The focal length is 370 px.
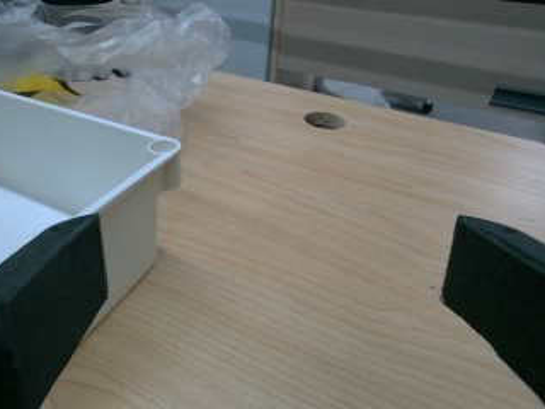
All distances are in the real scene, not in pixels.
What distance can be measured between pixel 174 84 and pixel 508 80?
1297 mm

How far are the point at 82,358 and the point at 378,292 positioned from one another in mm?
179

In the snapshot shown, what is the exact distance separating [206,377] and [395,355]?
0.104 m

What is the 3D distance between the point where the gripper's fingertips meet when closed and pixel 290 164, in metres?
0.255

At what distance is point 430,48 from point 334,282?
1.280m

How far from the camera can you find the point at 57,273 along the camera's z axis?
6.7 cm

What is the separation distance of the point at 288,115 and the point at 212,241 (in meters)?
0.243

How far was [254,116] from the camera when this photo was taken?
17.60 inches

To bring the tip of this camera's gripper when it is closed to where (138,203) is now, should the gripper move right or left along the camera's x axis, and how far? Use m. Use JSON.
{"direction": "left", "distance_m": 0.069}

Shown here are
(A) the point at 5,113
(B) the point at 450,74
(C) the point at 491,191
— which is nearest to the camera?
(A) the point at 5,113

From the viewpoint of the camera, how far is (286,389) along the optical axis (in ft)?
0.609

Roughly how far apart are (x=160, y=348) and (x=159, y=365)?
10 mm

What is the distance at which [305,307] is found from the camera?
0.747ft

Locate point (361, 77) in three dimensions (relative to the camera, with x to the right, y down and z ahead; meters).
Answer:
(0.333, -0.479, 1.426)

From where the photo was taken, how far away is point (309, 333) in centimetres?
21.4

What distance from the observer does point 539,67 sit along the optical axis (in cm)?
119.7

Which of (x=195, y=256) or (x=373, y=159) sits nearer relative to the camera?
(x=195, y=256)

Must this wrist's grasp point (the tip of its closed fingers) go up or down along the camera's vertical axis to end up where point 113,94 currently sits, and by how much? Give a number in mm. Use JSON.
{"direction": "up", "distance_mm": 93}

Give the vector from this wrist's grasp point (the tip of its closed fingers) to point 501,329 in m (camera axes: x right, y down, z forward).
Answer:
(0.049, 0.020, -0.030)

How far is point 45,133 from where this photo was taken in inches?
9.47

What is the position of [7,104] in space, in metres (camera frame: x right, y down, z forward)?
(-0.185, -0.070, 0.242)

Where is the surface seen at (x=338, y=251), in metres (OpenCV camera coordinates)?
(0.046, 0.034, 0.271)

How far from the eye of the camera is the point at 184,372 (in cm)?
18.6

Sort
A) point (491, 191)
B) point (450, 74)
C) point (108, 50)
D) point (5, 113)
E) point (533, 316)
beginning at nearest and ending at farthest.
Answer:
point (533, 316), point (5, 113), point (108, 50), point (491, 191), point (450, 74)

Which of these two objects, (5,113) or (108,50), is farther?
(108,50)

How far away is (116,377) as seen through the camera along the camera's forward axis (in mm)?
179

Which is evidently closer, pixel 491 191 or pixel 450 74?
pixel 491 191
